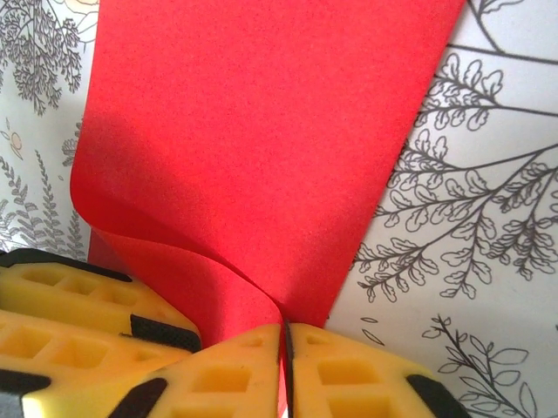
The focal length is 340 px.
Camera-to-point at column 447, row 364 range? Tell me briefly.

2.9 inches, roughly.

Find the depth of the point at column 288, row 202. Tell me briefly.

The point at column 288, row 202 sits about 3.3 inches away.

i need the depth for the point at column 249, row 125
Tell me briefly.

It's 3.3 inches away.

How much more distant from the viewpoint is the point at column 289, row 222 than the point at column 448, row 78? Tell me briefly.

0.9 inches.

Is the point at column 293, row 40 in excess of 2 inches from the lens? True or false?

true

The point at column 259, row 129 — depth? Tell me briefly.

3.3 inches or so.

what is distance between the point at column 288, row 202 and the point at column 259, row 129
Tell me briefly.

0.8 inches

